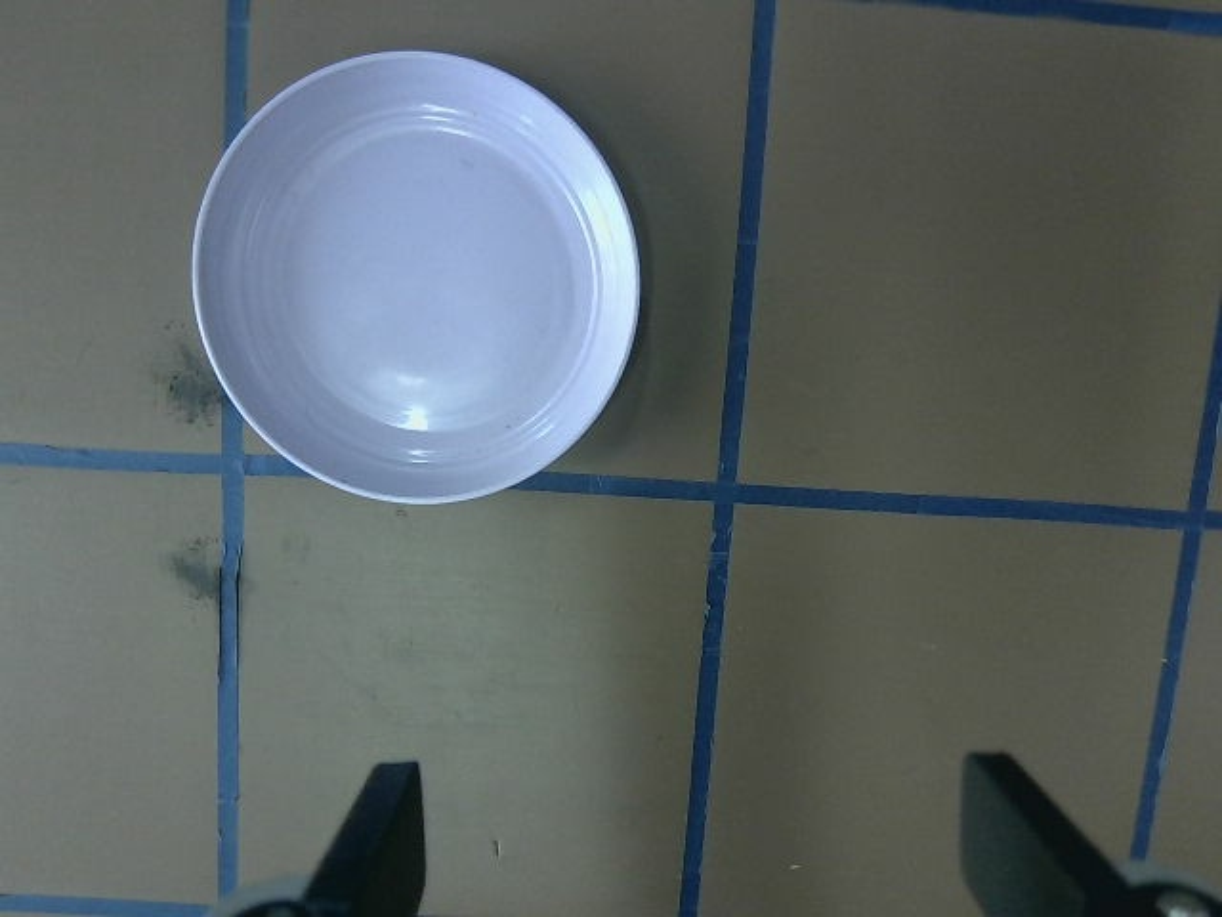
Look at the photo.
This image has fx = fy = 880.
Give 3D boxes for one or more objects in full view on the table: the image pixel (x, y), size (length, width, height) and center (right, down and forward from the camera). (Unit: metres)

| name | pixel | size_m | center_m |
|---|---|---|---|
| white plate | [415, 274] | [0.195, 0.193, 0.024] | [-0.088, -0.081, 0.411] |

